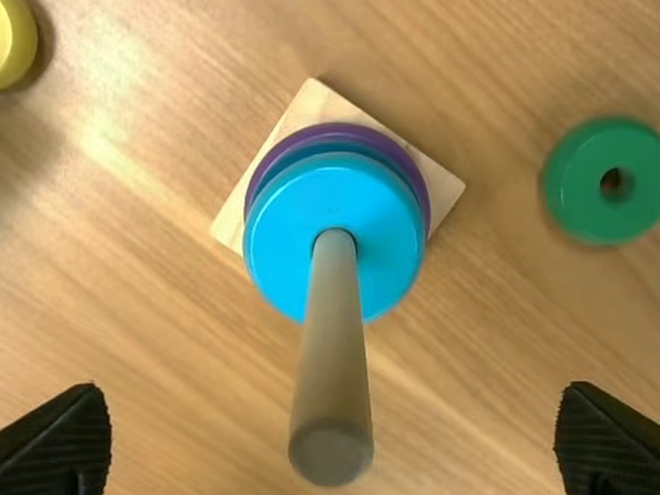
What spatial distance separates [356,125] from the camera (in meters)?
0.228

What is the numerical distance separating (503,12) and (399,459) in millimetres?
231

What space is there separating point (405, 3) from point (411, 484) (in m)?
0.247

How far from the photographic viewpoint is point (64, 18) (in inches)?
9.63

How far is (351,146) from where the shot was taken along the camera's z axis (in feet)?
0.678

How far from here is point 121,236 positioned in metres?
0.274

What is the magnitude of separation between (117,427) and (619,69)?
306 millimetres

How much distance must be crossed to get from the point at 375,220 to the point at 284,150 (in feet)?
0.179

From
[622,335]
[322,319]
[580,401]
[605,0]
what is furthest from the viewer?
[622,335]

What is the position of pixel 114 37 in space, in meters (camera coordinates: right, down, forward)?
(-0.097, -0.095, 0.247)

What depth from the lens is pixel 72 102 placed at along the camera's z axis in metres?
0.256

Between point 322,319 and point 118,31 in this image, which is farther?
point 118,31

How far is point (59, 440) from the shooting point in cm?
8.1

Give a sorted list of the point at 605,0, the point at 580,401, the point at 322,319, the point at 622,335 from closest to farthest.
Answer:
the point at 580,401 → the point at 322,319 → the point at 605,0 → the point at 622,335

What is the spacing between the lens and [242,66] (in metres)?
0.251

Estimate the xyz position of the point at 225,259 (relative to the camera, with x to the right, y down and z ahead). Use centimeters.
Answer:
(-5.1, 0.6, 27.8)

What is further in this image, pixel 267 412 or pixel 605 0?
pixel 267 412

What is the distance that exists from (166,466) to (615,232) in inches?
10.11

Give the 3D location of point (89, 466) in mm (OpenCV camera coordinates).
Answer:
(-38, 34, 91)

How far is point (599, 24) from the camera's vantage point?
245mm

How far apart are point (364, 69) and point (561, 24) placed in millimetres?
90

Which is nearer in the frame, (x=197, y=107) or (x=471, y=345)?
(x=197, y=107)

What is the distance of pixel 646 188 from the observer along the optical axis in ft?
0.811
